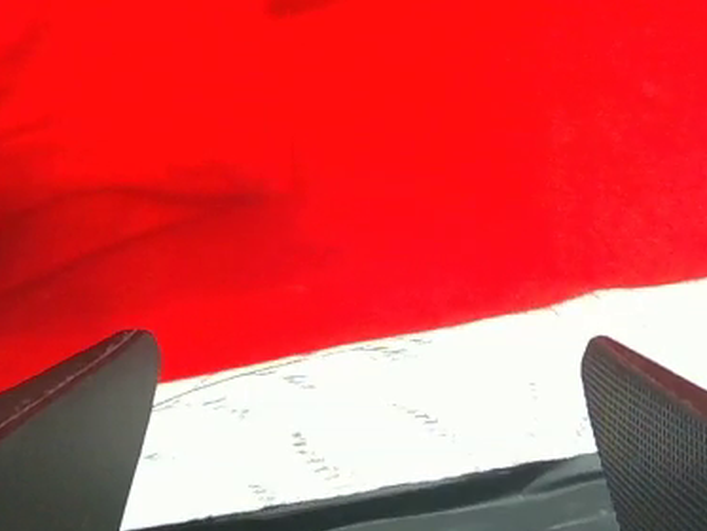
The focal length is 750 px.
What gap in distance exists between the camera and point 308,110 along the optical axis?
0.170 meters

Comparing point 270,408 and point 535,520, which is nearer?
point 270,408

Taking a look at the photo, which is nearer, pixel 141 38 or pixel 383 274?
pixel 141 38

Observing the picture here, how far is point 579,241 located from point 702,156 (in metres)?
0.041

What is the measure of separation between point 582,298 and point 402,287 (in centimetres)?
5.7

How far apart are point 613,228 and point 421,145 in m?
0.064

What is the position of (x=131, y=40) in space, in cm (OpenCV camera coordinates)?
(-4.6, -4.7, 15.5)

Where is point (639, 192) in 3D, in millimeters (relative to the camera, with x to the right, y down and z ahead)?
(78, -20, 201)

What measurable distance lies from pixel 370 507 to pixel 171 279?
4.14 inches

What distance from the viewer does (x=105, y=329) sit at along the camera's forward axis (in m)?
0.185

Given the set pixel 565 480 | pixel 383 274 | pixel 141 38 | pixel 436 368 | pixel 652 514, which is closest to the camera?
pixel 652 514

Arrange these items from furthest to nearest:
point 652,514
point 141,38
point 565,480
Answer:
1. point 565,480
2. point 141,38
3. point 652,514

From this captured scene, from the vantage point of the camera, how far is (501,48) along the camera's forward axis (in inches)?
6.85

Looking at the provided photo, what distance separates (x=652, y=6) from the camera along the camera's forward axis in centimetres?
17.7

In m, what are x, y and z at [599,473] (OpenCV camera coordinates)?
(0.086, 0.072, 0.257)

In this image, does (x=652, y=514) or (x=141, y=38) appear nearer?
(x=652, y=514)

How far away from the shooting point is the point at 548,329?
22.0 centimetres

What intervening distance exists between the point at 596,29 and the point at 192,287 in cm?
11.7

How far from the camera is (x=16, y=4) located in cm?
14.6

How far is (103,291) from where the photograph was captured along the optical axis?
0.179 metres

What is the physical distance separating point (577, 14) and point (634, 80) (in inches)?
0.97

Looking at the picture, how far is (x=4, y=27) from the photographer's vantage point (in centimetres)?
14.7

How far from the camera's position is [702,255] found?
0.218m
